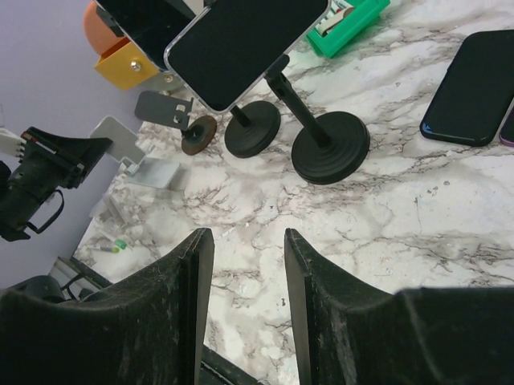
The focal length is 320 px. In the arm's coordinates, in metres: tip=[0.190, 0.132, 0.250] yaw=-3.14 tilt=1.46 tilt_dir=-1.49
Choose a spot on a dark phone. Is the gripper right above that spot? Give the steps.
Dark phone: pixel (470, 103)
Where the gripper would land: (385, 319)
Offset right in the picture ~ 0.145 m
Offset up in the picture ~ 0.210 m
Picture right, in the arm's axes = (cos(yaw), sin(yaw)) = (cos(-3.14), sin(-3.14)) = (-1.000, -0.002)
Picture up, in the arm's axes = (-sin(yaw), cos(yaw)) = (0.002, -1.000)
Move = offset right * picture right + offset up * picture up = 0.145 * (-1.000, -0.002) + 0.210 * (0.002, -1.000) = (-0.145, -0.210) m
New position = tip + move = (0.190, 0.132) + (-0.145, -0.210) = (0.045, -0.078) m
Distance to move = sqrt((-0.145)**2 + (-0.210)**2) = 0.255 m
Lined up (within 0.02 m)? 0.255 >= 0.02, so no
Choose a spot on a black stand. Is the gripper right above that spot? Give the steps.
Black stand: pixel (331, 147)
Where the gripper would land: (385, 319)
Offset right in the picture ~ -0.019 m
Offset up in the picture ~ 0.219 m
Picture right, in the arm's axes = (cos(yaw), sin(yaw)) = (cos(-3.14), sin(-3.14)) = (-1.000, -0.002)
Picture up, in the arm's axes = (-sin(yaw), cos(yaw)) = (0.002, -1.000)
Move = offset right * picture right + offset up * picture up = -0.019 * (-1.000, -0.002) + 0.219 * (0.002, -1.000) = (0.019, -0.219) m
New position = tip + move = (0.190, 0.132) + (0.019, -0.219) = (0.209, -0.087) m
Distance to move = sqrt(0.019**2 + (-0.219)**2) = 0.220 m
Lined up (within 0.02 m)? 0.220 >= 0.02, so no
